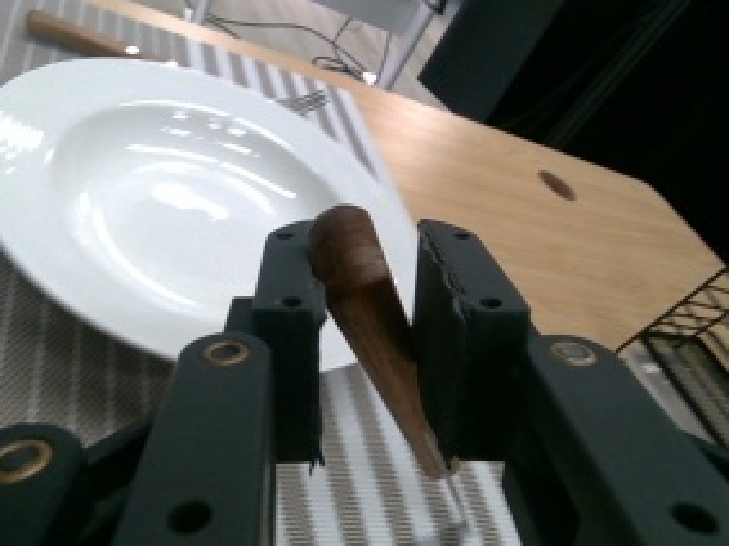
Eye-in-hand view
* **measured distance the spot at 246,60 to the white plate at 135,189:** 22 centimetres.
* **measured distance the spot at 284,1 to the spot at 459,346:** 279 centimetres.
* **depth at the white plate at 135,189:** 27 centimetres.
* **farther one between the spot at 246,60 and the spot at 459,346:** The spot at 246,60.
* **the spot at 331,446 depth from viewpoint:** 24 centimetres.
